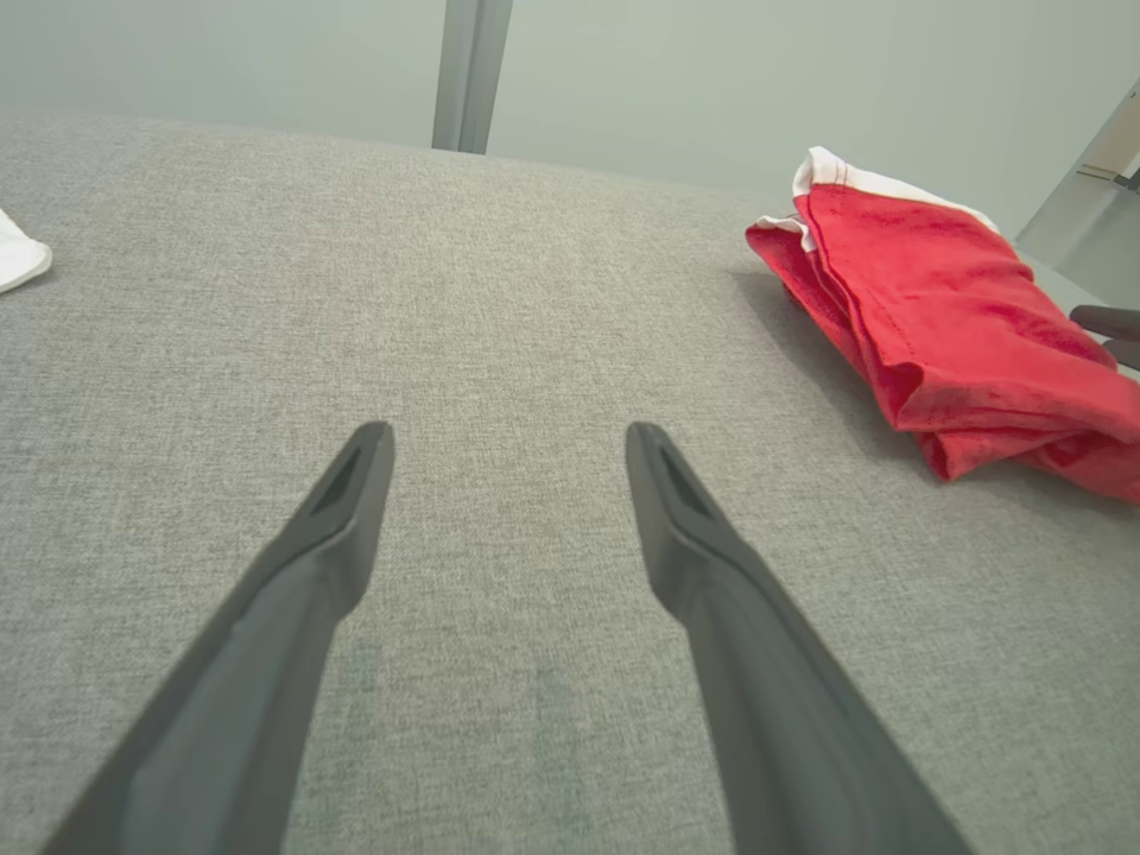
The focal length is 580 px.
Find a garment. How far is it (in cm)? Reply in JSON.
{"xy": [995, 381], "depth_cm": 20.5}
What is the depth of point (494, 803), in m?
0.129
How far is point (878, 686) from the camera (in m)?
0.164
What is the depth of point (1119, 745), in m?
0.169
